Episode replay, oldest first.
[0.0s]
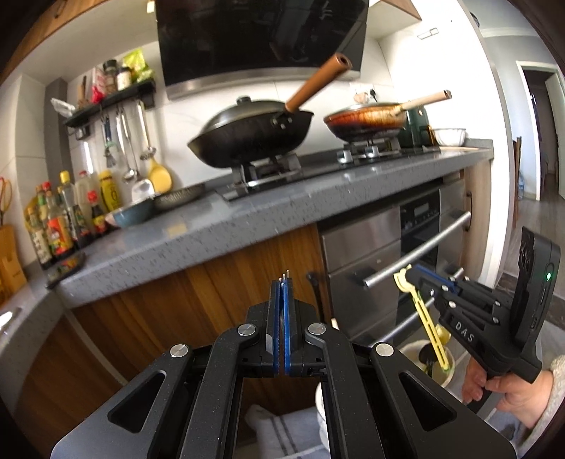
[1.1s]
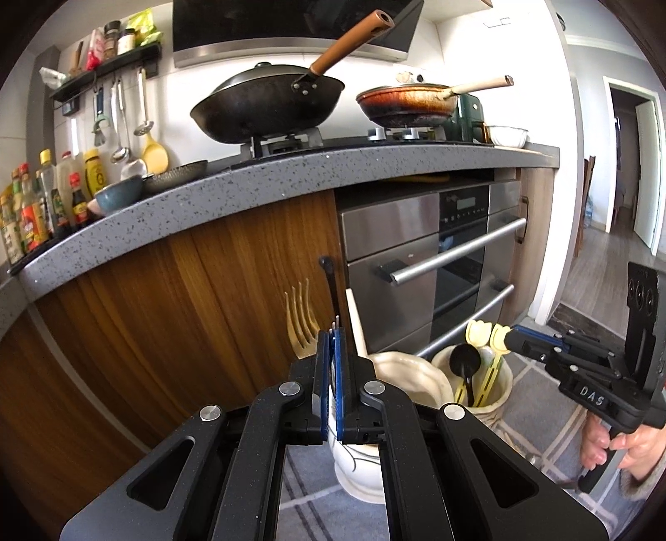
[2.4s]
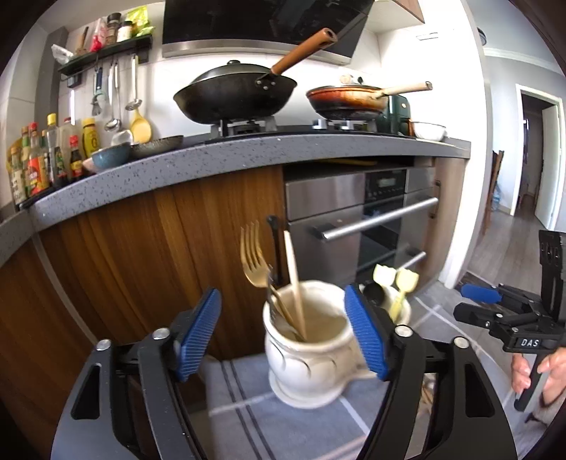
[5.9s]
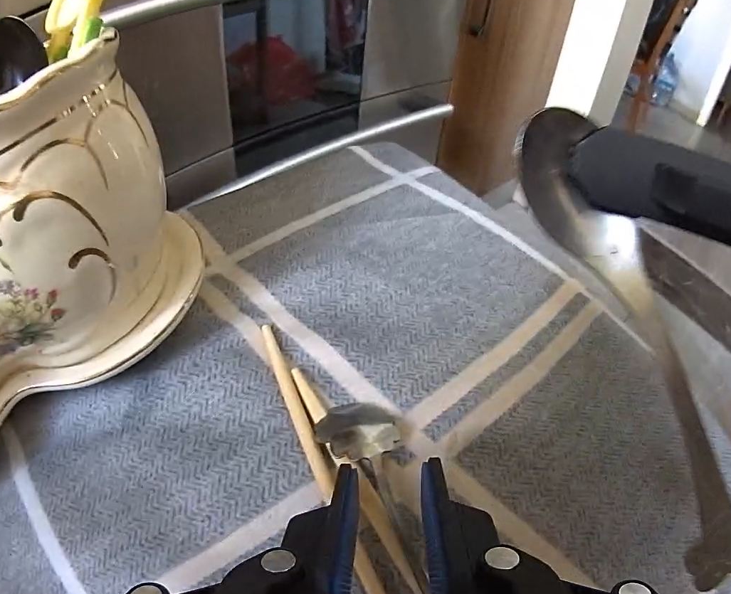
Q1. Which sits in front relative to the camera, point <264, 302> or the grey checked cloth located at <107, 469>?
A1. Of point <264, 302> and the grey checked cloth located at <107, 469>, the lower depth value goes to the grey checked cloth located at <107, 469>.

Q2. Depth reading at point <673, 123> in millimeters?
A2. The camera depth at point <673, 123> is 2205 mm.

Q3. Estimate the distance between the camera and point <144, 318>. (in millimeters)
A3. From the lens, point <144, 318> is about 144 mm away.

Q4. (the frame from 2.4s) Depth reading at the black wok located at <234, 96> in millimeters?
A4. The black wok located at <234, 96> sits 419 mm from the camera.

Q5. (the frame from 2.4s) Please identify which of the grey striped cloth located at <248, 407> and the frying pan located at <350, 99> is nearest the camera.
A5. Between the grey striped cloth located at <248, 407> and the frying pan located at <350, 99>, the one that comes first in depth is the grey striped cloth.

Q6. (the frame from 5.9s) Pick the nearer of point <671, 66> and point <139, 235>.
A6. Weighing point <671, 66> against point <139, 235> for camera distance, the nearer is point <139, 235>.

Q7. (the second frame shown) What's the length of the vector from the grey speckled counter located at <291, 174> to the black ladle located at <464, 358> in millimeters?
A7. The distance of the grey speckled counter located at <291, 174> from the black ladle located at <464, 358> is about 253 mm.

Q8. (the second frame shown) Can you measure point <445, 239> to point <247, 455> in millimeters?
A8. The segment joining point <445, 239> and point <247, 455> has a length of 492 mm.

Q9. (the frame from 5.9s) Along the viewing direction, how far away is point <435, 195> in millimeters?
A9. The depth of point <435, 195> is 243 mm.

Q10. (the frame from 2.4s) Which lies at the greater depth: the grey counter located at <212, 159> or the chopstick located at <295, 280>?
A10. Depth comparison of the grey counter located at <212, 159> and the chopstick located at <295, 280>: the farther is the grey counter.

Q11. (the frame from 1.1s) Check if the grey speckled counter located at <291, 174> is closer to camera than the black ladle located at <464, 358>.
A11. No

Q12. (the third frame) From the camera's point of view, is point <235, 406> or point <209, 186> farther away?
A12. Of point <209, 186> and point <235, 406>, the more distant from the viewpoint is point <209, 186>.

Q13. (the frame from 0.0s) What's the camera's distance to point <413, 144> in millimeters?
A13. The estimated depth of point <413, 144> from the camera is 895 mm.

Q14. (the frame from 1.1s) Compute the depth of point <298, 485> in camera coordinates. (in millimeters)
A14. Along the camera's viewing axis, point <298, 485> is 210 mm out.

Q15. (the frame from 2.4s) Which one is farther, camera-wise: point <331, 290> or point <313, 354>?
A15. Of the pair point <331, 290> and point <313, 354>, the one farther out is point <331, 290>.

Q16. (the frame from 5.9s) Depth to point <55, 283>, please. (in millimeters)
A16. The camera's distance to point <55, 283> comes out to 101 mm.

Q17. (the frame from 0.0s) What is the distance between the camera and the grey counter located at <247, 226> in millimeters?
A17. The grey counter located at <247, 226> appears at a camera distance of 278 mm.

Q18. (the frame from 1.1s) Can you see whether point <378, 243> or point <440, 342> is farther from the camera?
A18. For point <378, 243> versus point <440, 342>, the deeper object is point <440, 342>.

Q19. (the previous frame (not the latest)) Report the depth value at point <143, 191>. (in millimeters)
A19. From the lens, point <143, 191> is about 248 mm away.

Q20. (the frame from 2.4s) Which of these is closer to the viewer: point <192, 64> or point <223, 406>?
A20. Of the two, point <192, 64> and point <223, 406>, the one nearest the camera is point <223, 406>.

